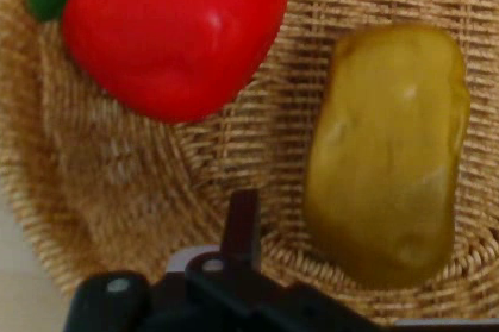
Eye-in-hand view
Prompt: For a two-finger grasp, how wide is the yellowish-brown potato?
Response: around 4.8 centimeters

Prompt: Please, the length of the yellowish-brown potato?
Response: around 9.2 centimeters

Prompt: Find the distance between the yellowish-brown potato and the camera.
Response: around 23.4 centimeters

